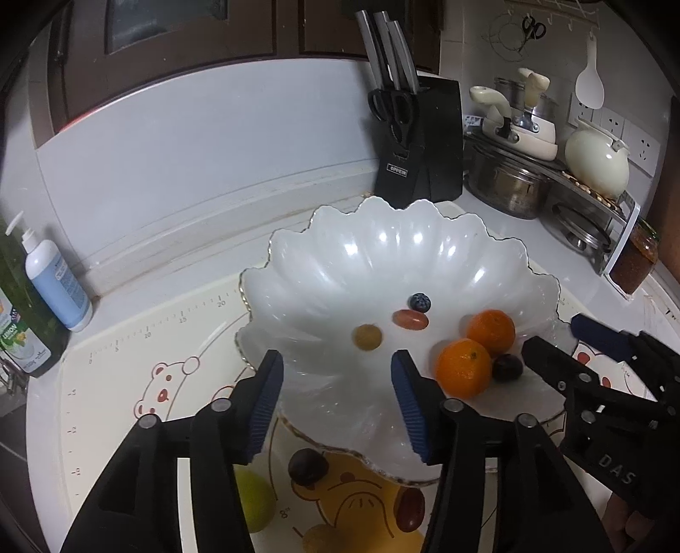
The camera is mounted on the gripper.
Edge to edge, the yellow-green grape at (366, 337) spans 2.8 cm.
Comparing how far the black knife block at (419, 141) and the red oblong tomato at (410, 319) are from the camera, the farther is the black knife block.
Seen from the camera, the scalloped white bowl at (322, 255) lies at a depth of 27.0 cm.
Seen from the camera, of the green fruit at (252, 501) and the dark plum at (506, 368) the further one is the dark plum.
